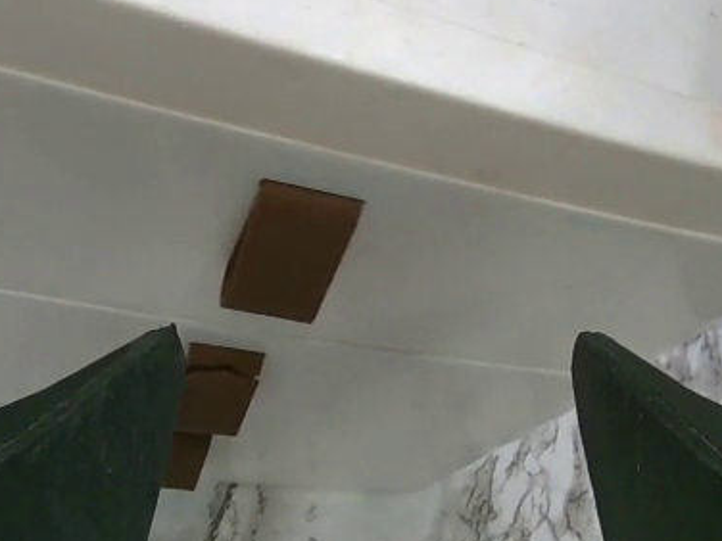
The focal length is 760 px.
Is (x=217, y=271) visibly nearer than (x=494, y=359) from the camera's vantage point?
Yes

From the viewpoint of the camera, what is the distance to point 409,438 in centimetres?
27.6

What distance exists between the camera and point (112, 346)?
200 millimetres

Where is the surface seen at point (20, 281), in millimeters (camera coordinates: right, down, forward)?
(-75, 2, 170)

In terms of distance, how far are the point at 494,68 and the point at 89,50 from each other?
64 millimetres

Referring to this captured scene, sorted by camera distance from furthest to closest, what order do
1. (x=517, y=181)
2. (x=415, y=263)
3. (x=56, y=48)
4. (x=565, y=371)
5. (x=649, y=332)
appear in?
(x=565, y=371), (x=649, y=332), (x=415, y=263), (x=517, y=181), (x=56, y=48)

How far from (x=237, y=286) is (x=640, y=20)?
108mm

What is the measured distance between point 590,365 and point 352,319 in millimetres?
68

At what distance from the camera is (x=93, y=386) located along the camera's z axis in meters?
0.12

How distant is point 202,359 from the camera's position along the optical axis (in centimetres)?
20.2

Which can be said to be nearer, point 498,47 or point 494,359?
point 498,47

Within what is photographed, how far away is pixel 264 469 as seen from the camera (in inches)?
12.10

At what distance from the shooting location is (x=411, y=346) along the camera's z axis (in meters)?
0.20

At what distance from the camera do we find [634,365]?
121mm

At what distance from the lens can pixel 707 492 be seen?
8.3 cm

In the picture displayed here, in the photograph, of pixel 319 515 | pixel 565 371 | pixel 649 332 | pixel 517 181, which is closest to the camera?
pixel 517 181

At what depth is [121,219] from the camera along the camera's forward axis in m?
0.15

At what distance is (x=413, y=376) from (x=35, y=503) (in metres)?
0.14

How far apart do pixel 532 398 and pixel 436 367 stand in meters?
0.04

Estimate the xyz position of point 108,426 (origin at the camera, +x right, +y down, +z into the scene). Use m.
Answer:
(-0.038, 0.024, 0.117)

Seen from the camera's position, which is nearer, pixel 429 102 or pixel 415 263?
pixel 429 102

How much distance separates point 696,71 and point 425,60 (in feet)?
0.26

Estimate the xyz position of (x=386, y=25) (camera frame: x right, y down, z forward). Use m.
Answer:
(0.004, -0.039, 0.119)
